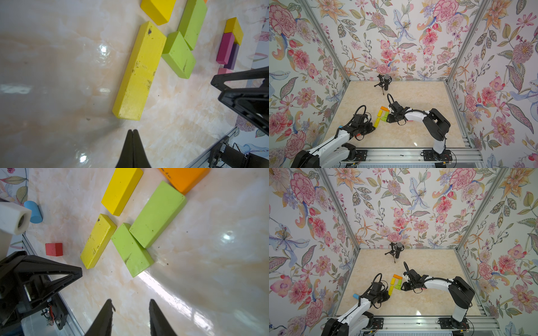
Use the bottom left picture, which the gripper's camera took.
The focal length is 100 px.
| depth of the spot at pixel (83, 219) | 192 millimetres. |
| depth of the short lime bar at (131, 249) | 124 millimetres. |
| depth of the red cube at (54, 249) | 237 millimetres. |
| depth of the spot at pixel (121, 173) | 122 millimetres. |
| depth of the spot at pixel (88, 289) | 203 millimetres. |
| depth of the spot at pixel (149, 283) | 133 millimetres. |
